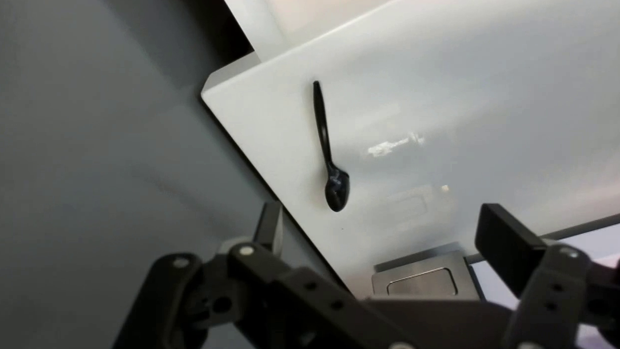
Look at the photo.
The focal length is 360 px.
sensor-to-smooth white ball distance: can't see any smooth white ball
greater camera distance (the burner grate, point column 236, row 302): not in this picture
